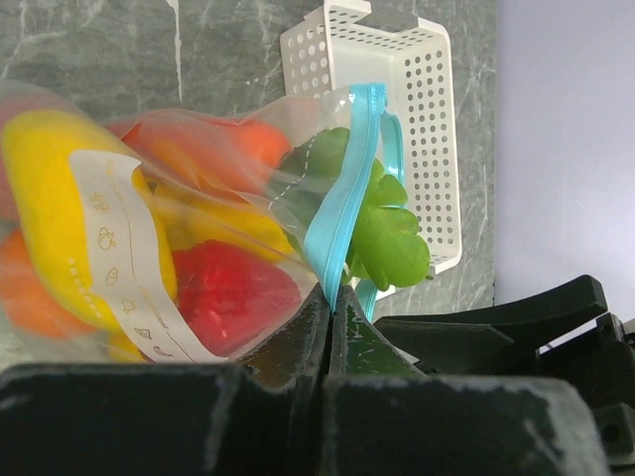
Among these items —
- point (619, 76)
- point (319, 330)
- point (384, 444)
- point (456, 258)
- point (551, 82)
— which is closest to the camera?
point (384, 444)

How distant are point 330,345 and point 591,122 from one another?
793mm

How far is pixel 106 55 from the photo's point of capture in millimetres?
348

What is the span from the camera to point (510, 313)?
223mm

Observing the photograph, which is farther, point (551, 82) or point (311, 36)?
point (551, 82)

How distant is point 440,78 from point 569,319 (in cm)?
40.5

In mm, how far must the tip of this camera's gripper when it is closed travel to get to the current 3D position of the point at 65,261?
144

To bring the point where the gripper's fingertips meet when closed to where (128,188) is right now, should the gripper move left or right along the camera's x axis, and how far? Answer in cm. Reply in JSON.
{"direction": "left", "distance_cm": 9.8}

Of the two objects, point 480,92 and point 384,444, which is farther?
point 480,92

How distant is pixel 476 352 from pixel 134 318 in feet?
0.588

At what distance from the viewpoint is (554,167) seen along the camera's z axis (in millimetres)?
746

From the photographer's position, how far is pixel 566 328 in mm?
206

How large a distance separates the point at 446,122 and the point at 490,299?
0.413m

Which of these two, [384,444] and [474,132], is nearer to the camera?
[384,444]

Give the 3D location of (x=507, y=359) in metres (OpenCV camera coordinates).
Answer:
(0.106, 0.068, 0.229)

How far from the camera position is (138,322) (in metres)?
0.214

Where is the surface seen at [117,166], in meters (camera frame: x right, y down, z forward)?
(-0.098, -0.035, 0.219)

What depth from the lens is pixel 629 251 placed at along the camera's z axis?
664 mm

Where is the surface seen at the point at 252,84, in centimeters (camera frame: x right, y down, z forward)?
(-6.4, -15.2, 43.3)

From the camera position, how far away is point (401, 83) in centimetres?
56.5

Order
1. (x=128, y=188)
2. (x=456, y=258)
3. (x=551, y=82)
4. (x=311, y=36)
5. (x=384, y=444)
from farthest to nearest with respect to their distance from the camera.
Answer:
(x=551, y=82), (x=456, y=258), (x=311, y=36), (x=128, y=188), (x=384, y=444)

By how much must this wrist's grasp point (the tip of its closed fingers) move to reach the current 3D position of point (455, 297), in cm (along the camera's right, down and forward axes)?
(22.9, 8.4, 56.0)

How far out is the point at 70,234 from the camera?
217mm

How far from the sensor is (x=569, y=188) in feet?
2.392

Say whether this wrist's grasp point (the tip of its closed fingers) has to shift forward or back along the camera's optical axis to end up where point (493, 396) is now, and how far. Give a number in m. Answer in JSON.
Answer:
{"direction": "back", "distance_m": 0.117}

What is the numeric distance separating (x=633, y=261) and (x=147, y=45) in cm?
75.2
